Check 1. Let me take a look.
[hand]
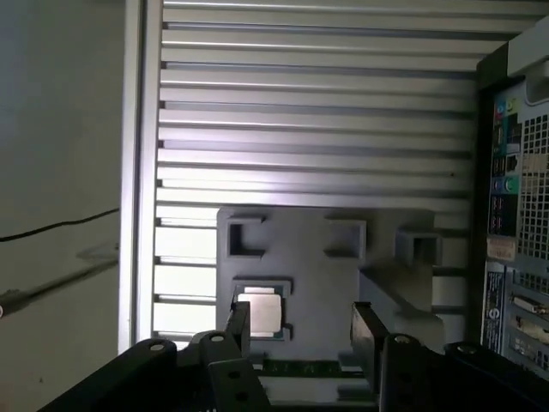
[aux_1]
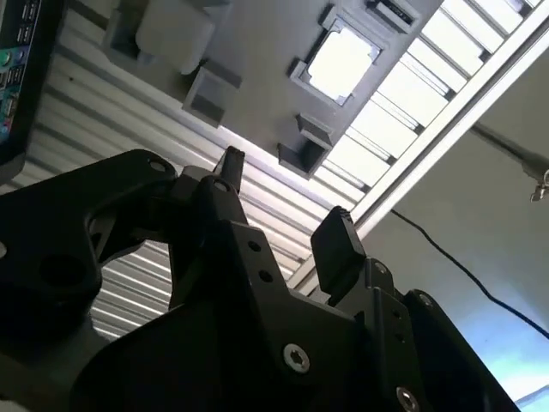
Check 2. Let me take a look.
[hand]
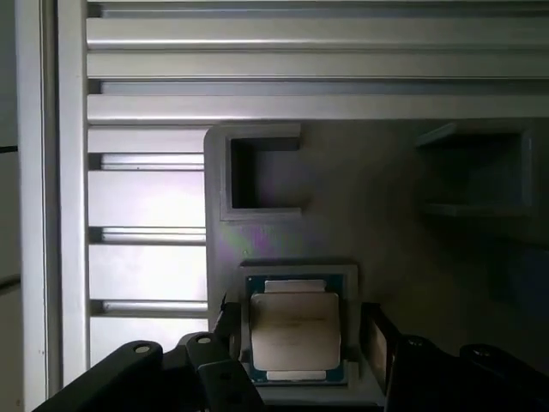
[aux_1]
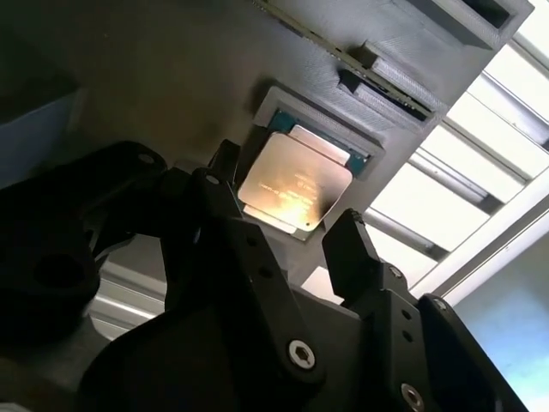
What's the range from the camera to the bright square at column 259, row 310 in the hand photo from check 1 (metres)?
The bright square at column 259, row 310 in the hand photo from check 1 sits about 0.33 m away.
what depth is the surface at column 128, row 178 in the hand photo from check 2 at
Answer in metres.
0.18 m, roughly.
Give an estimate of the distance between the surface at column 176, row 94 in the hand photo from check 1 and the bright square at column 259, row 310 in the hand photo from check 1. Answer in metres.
Close to 0.23 m.
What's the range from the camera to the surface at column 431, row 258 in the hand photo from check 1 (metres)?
I'd estimate 0.31 m.
